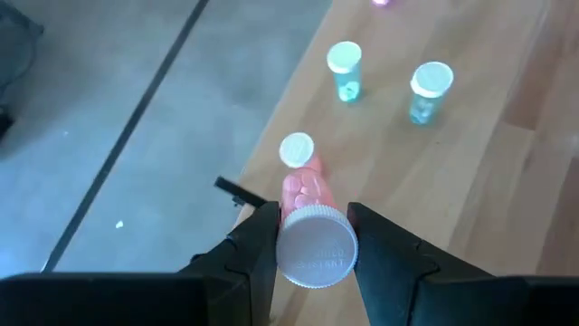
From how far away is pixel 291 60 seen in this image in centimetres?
150.0

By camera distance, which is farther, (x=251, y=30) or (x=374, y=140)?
(x=251, y=30)

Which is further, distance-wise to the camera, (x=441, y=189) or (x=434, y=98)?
(x=441, y=189)

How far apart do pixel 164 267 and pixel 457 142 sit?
143.6cm

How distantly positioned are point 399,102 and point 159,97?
1662 millimetres

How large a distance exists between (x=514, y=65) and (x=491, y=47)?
26 millimetres

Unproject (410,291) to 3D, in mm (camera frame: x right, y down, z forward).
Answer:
(25, 27, 61)

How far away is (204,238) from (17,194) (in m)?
1.32

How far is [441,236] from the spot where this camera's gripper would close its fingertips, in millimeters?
171

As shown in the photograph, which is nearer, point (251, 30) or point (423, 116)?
point (423, 116)

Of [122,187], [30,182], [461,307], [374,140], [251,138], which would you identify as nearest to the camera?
[461,307]

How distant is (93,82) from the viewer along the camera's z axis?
6.020 feet

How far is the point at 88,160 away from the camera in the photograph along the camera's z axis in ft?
5.48

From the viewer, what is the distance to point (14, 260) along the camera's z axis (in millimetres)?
1619

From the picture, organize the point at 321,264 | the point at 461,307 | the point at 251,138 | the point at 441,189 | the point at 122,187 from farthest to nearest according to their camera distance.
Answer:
the point at 122,187, the point at 251,138, the point at 441,189, the point at 321,264, the point at 461,307

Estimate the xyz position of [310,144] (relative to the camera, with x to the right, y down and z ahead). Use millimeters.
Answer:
(15, -16, 221)

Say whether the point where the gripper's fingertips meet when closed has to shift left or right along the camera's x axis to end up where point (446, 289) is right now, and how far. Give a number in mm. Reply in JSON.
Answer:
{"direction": "right", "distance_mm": 17}

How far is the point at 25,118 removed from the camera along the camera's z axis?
1.92 metres

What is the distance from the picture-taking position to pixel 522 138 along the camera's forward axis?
37.0 centimetres

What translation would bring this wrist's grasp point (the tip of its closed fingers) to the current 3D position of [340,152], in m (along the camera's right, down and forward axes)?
(0.036, -0.031, 0.166)

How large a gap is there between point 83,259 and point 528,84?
1.88 m

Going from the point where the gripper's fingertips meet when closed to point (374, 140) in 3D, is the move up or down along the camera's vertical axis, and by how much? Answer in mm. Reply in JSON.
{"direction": "up", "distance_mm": 42}

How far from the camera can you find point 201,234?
4.485 ft

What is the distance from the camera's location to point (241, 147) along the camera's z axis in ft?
4.71

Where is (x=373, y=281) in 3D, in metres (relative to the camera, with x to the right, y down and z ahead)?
(0.022, 0.032, 0.080)

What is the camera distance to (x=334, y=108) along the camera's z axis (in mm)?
290

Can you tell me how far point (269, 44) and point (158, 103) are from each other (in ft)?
2.30
